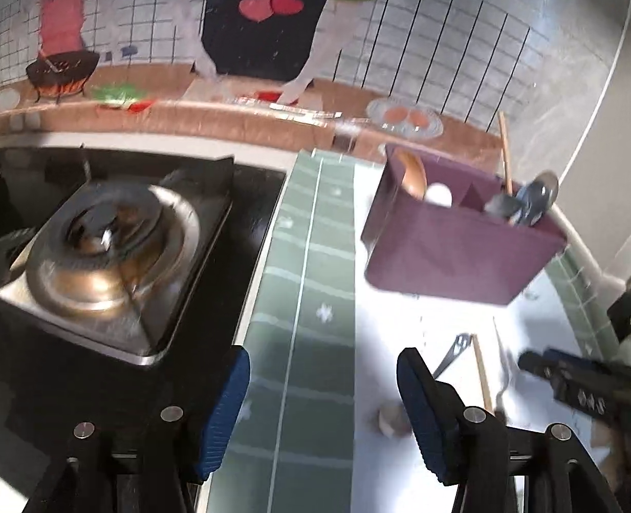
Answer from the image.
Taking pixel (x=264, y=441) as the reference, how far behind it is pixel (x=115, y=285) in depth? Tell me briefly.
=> Roughly 1.7 in.
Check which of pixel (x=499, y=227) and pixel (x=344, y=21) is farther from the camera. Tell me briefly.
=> My answer is pixel (x=344, y=21).
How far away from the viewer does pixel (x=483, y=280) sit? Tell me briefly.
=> That's 10.5 in.
